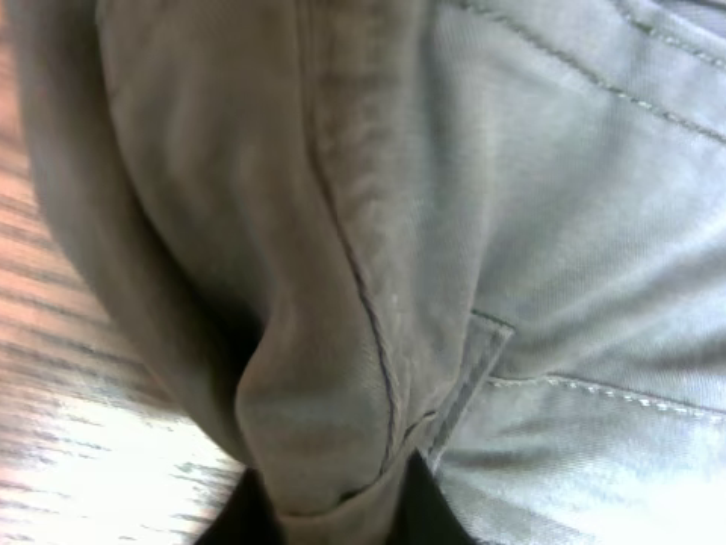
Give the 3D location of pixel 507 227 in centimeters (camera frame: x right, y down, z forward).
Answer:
(3.1, -1.0, 10.8)

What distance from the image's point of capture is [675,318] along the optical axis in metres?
0.126

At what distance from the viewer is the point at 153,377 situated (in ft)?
0.308

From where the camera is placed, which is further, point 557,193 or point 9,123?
point 557,193

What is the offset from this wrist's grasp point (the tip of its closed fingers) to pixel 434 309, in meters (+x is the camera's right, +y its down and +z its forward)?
(0.021, -0.026, 0.009)

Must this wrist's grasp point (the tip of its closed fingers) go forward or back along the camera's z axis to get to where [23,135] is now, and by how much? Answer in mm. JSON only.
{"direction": "back", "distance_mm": 17}

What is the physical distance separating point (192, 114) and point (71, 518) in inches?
3.35

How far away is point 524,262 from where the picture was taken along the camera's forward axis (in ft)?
0.364

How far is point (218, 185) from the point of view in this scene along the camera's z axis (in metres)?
0.087

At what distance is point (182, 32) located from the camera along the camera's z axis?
80mm

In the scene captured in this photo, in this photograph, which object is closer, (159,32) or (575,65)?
(159,32)

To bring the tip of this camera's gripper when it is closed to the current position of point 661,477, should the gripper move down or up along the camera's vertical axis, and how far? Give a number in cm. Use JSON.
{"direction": "down", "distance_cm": 2.3}

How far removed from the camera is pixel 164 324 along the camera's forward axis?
0.089 meters

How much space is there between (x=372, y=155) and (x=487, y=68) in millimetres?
29

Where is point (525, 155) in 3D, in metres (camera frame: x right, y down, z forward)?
(0.034, -0.025, 0.105)

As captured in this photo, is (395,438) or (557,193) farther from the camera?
(557,193)

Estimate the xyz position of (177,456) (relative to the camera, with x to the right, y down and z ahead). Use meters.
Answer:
(-0.038, 0.038, 0.100)

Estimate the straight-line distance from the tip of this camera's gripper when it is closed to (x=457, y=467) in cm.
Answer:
4.2

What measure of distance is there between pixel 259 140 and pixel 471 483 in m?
0.098

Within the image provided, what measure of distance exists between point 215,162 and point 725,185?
0.115m

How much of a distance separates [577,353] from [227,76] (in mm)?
99

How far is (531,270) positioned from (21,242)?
10.1 cm

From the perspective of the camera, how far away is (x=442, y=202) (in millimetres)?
100

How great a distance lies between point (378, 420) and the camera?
0.085 m

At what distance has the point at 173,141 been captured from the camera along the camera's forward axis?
8.4 centimetres
